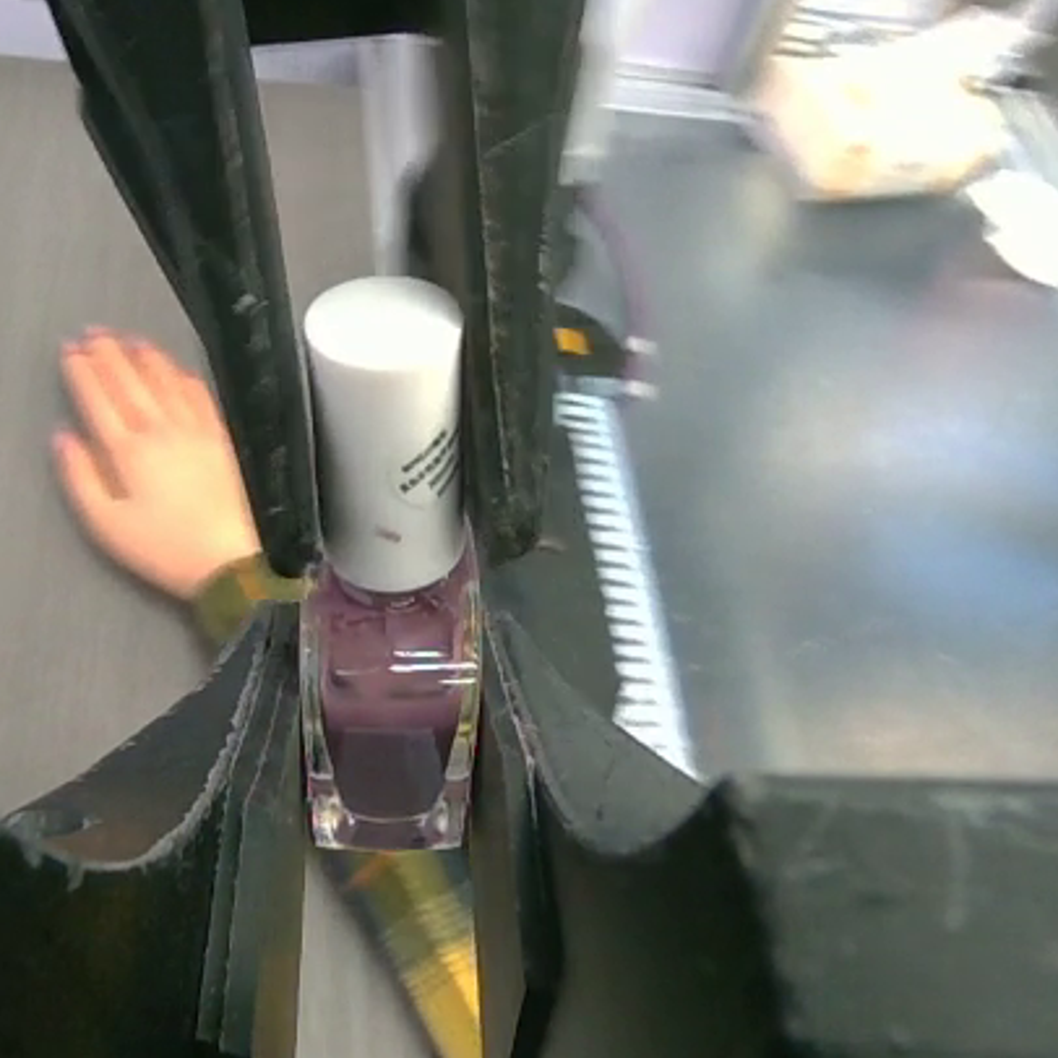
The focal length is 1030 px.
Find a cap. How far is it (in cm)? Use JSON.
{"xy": [386, 337], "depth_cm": 9.5}
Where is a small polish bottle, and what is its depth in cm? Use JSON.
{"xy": [392, 611], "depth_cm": 11.2}
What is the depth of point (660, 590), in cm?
52.9
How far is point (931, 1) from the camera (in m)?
0.80
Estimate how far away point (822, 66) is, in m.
0.72
